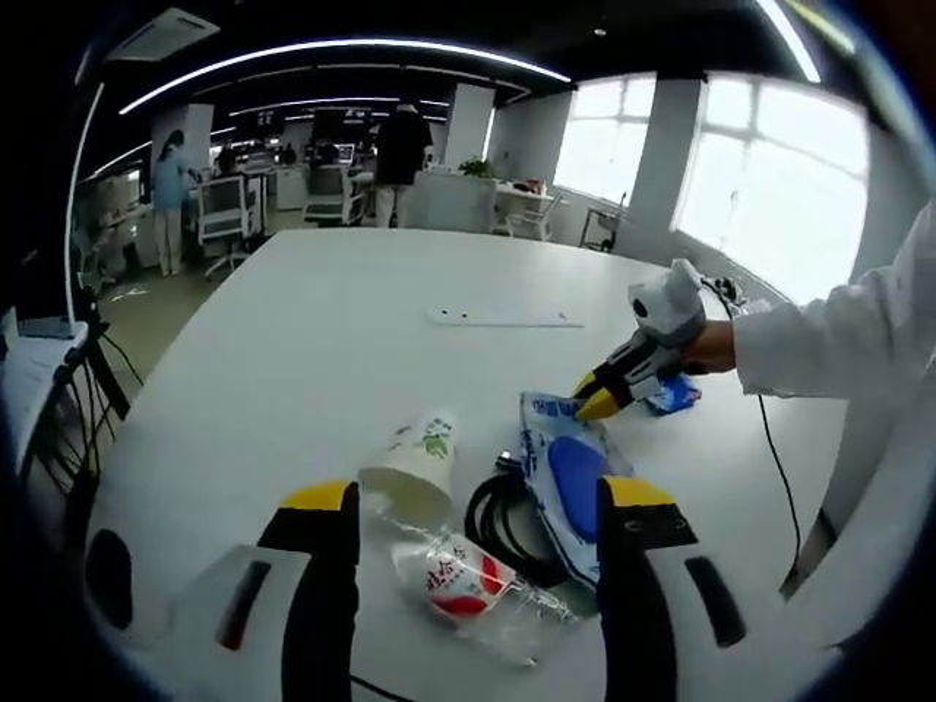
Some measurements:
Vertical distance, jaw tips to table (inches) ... 5.4
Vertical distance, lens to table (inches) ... 9.7
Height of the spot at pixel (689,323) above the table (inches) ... 6.2
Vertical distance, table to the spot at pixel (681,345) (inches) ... 5.2
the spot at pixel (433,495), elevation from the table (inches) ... 2.0
